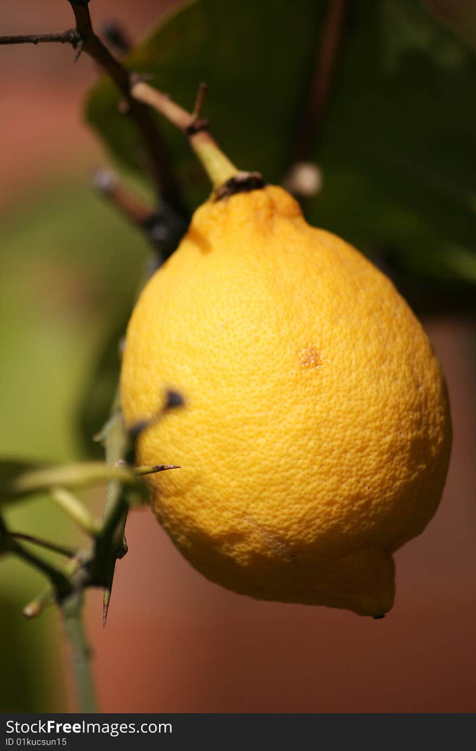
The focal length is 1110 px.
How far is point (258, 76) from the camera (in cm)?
33.3
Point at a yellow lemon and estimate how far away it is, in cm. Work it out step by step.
Position in the image: (286, 408)
Edges: (226, 198), (344, 607)
Apparent span = √((344 − 226)² + (607 − 198)²) = 426 px
Real span ≈ 8.7 cm
Depth = focal length × real span / apparent span = 1110 × 8.7 / 426 = 22.7 cm
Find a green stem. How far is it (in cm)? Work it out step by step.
Position in the image: (79, 652)
Edges: (71, 595), (88, 712)
Apparent span = √((88 − 71)² + (712 − 595)²) = 118 px
Real span ≈ 2.6 cm
Depth = focal length × real span / apparent span = 1110 × 2.6 / 118 = 24.5 cm
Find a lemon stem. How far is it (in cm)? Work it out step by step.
Position in the image: (191, 129)
Edges: (140, 80), (232, 176)
Apparent span = √((232 − 140)² + (176 − 80)²) = 133 px
Real span ≈ 3.1 cm
Depth = focal length × real span / apparent span = 1110 × 3.1 / 133 = 25.9 cm
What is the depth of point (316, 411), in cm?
22.0
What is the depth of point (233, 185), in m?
0.254
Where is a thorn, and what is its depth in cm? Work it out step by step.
Position in the image: (148, 423)
Edges: (129, 436), (180, 394)
Apparent span = √((180 − 129)² + (436 − 394)²) = 66 px
Real span ≈ 1.2 cm
Depth = focal length × real span / apparent span = 1110 × 1.2 / 66 = 20.2 cm
